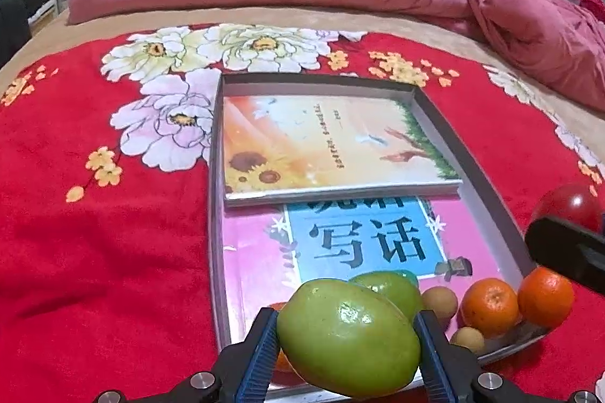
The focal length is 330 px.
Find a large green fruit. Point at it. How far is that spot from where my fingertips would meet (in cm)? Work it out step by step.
Where the fingertips would meet: pixel (350, 317), depth ≈ 13.1 cm
Large green fruit: pixel (346, 339), depth ≈ 9.7 cm
Forward = object depth - fingertip depth = 9.7 - 13.1 = -3.4 cm
Right of the fingertips ≈ -0.1 cm
Down from the fingertips ≈ -0.2 cm
Total distance = sqrt(forward^2 + right^2 + down^2) = sqrt((-3.4)^2 + (-0.1)^2 + (-0.2)^2) = 3.4 cm
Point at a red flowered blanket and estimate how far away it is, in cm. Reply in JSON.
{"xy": [68, 257], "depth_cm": 17.1}
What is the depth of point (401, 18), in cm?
63.5
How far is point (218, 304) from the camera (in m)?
0.164
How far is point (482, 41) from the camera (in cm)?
67.5
